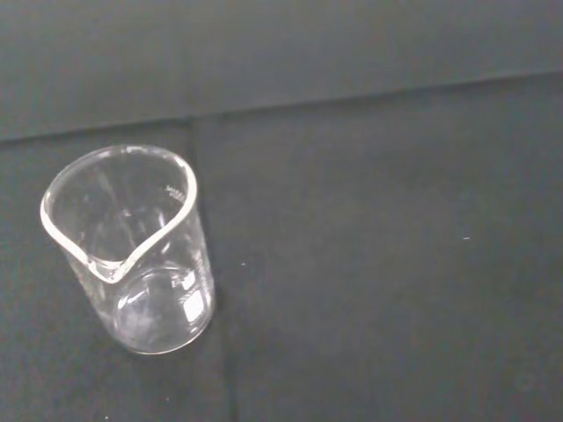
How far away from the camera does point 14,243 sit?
1.154 feet

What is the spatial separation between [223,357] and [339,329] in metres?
0.068

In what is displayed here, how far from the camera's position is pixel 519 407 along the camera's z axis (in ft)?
0.923

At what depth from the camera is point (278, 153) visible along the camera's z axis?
0.411 metres

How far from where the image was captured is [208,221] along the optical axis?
1.197ft

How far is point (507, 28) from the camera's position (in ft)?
1.738

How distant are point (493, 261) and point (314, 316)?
0.122 metres

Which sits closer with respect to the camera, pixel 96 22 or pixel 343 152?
pixel 343 152

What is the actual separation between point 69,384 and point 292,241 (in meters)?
0.154

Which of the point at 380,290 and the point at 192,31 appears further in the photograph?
the point at 192,31

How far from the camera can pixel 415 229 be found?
361mm

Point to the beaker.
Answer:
(132,256)

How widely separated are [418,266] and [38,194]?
0.865 ft

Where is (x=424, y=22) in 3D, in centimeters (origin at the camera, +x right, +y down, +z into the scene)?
(13.8, -18.7, 53.4)

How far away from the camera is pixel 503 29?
528 mm

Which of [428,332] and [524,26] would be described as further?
[524,26]

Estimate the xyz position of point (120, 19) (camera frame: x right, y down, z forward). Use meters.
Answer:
(-0.160, -0.188, 0.530)

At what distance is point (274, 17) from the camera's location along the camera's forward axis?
536mm
